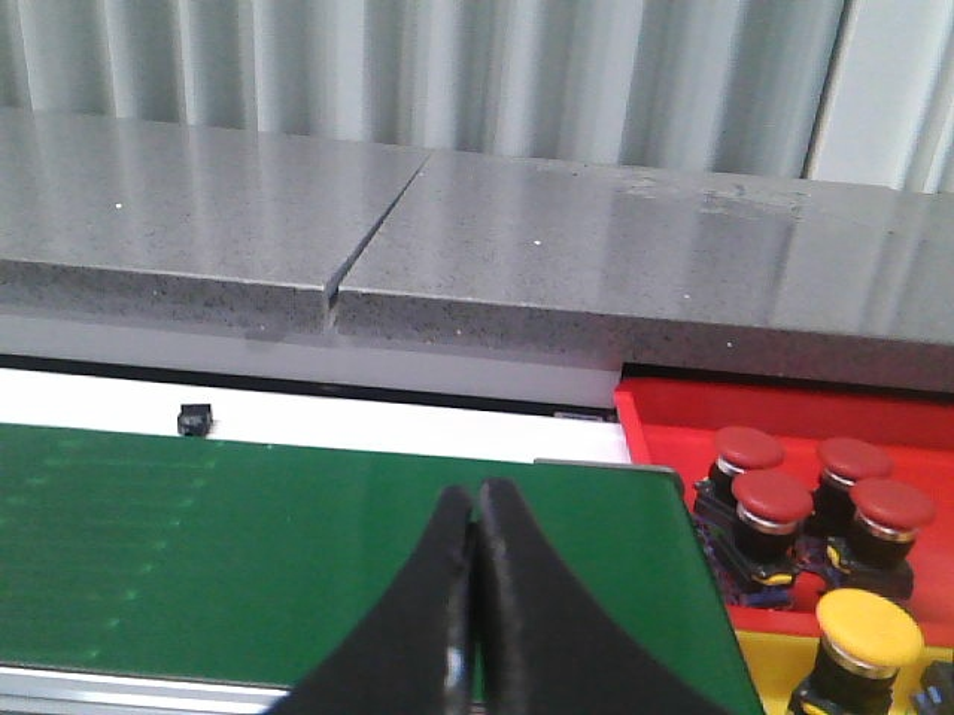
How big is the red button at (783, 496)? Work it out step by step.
Physical size ~ 3.5 cm
Endpoints: (735, 496), (810, 496)
Size in pixels = 810 - 735 = 75 px
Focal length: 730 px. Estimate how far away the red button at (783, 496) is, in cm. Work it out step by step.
Depth = focal length * physical size / size in pixels = 730 * 3.5 / 75 = 34.1 cm
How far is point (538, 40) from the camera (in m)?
0.972
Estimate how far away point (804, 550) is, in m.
0.419
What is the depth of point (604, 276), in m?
0.594
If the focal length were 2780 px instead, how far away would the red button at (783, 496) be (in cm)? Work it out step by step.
Depth = focal length * physical size / size in pixels = 2780 * 3.5 / 75 = 129.7 cm
